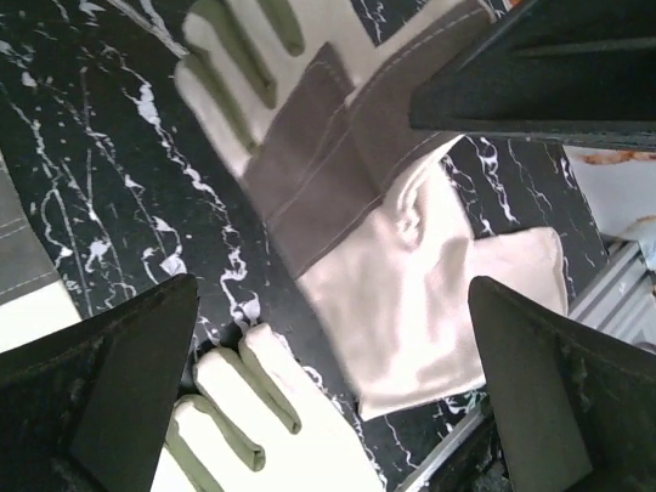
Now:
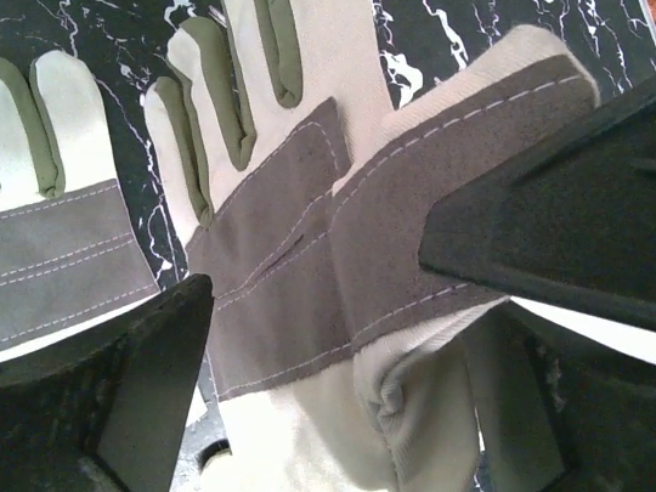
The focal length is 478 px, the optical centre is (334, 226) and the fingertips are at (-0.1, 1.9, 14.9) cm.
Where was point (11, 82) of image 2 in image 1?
out of view
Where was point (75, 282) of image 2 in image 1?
out of view
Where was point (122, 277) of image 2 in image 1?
[16, 266]
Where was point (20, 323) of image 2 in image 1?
out of view
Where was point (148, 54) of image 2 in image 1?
[30, 29]
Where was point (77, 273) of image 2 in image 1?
out of view
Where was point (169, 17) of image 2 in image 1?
out of view
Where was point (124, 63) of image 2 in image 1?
[3, 40]
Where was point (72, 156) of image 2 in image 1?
out of view
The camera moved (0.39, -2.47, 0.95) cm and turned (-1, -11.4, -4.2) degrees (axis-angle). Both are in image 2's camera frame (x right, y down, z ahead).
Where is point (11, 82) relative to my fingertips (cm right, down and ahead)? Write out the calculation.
Match in image 1: out of view, so can't triangulate
Estimated depth: about 26.9 cm
Right of the camera: about -18.5 cm
Down from the camera: about -8.3 cm
Offset = (right, down, depth) - fingertips = (-18.5, -8.3, 26.9) - (-0.1, 1.9, 14.9) = (-18.4, -10.2, 12.0) cm
Between the fingers? no
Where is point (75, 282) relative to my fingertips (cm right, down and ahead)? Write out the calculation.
Match in image 1: out of view, so can't triangulate
Estimated depth: about 28.0 cm
Right of the camera = (x - centre x) * depth / focal length = (75 - 334) * 28.0 / 478 = -15.2 cm
Down from the camera = (y - centre y) * depth / focal length = (282 - 226) * 28.0 / 478 = 3.3 cm
Offset = (right, down, depth) - fingertips = (-15.2, 3.3, 28.0) - (-0.1, 1.9, 14.9) = (-15.1, 1.4, 13.1) cm
Between the fingers? no
